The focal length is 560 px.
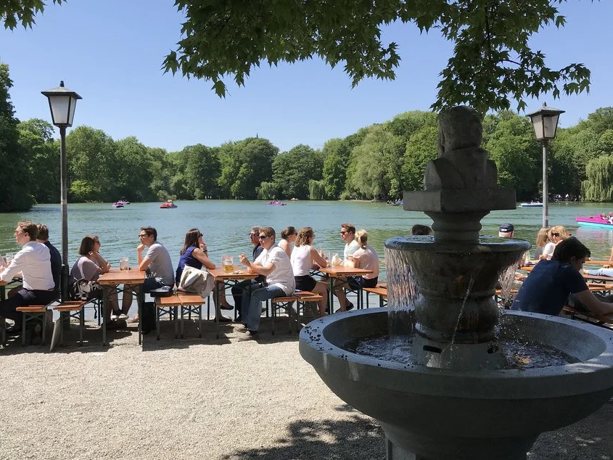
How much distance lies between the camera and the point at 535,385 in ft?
7.81

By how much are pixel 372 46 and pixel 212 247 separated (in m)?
22.5

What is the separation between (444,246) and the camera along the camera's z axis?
3.08 meters

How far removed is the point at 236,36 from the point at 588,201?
3142 inches

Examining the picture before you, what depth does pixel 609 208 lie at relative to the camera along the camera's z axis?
198ft

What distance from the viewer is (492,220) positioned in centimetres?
4817

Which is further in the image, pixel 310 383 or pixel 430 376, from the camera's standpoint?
pixel 310 383

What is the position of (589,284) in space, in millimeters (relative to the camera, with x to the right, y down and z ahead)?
(4467, 864, 9031)

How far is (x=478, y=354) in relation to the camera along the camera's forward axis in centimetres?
321

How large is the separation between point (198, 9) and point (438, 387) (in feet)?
10.7

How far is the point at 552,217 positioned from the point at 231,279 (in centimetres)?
4633

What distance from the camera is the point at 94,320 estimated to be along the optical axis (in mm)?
9444

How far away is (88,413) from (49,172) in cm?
7052

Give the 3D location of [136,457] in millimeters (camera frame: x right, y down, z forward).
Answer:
(-1240, 1653, 4098)

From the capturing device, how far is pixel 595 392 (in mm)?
2520

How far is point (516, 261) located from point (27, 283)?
647 cm

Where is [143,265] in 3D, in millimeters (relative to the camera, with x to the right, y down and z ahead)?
(-2417, 531, 8307)

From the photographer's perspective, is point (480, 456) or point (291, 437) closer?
point (480, 456)

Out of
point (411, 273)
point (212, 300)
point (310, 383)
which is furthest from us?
point (212, 300)

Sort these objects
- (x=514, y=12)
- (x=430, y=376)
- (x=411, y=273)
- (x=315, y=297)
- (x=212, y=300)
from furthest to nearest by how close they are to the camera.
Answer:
1. (x=212, y=300)
2. (x=315, y=297)
3. (x=514, y=12)
4. (x=411, y=273)
5. (x=430, y=376)

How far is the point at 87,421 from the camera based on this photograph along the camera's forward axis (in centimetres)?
476

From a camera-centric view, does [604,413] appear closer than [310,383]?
Yes

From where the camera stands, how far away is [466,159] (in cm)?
310
